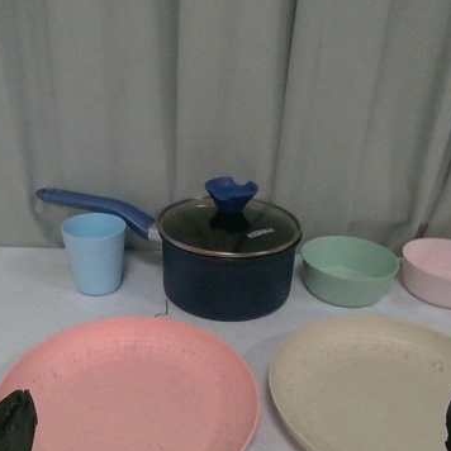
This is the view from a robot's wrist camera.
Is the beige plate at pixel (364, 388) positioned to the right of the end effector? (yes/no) yes
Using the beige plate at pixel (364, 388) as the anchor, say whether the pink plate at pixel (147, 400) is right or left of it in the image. left
